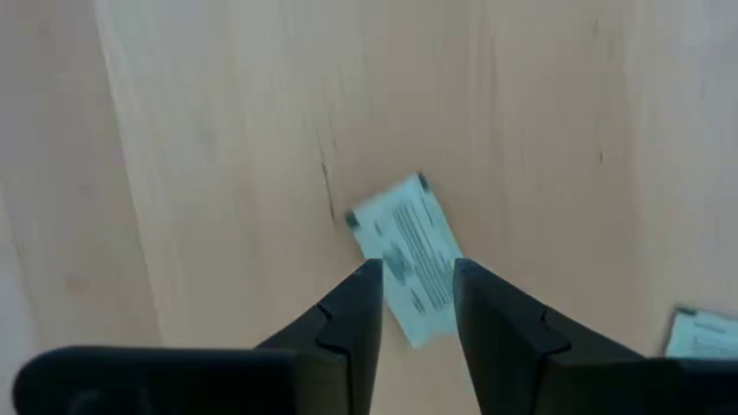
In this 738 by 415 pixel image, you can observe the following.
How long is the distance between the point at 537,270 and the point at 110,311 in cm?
16.5

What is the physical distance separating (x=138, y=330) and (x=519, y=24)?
0.183 m

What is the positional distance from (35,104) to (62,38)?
26 mm

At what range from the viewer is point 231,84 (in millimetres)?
136

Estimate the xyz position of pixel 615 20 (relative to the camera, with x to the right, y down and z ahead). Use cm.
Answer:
(8.8, -6.9, 13.3)

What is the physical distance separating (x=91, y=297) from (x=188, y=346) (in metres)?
0.041

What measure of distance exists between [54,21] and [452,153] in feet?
0.499

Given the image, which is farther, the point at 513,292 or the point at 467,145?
the point at 467,145

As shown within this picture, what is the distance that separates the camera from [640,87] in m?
0.135

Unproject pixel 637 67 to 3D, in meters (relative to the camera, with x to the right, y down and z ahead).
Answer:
(0.097, -0.053, 0.135)

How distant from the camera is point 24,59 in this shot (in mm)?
135

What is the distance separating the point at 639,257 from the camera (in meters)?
0.140

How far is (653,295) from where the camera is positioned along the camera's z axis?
0.465 feet

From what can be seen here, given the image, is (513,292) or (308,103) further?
(308,103)

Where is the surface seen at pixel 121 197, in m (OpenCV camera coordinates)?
(-0.094, -0.005, 0.139)

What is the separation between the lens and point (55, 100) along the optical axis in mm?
136

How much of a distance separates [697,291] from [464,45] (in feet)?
0.422

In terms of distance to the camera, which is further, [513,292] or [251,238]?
[251,238]

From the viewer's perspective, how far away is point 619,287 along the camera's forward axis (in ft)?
0.464

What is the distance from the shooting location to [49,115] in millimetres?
137

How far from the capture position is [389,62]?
0.135 meters
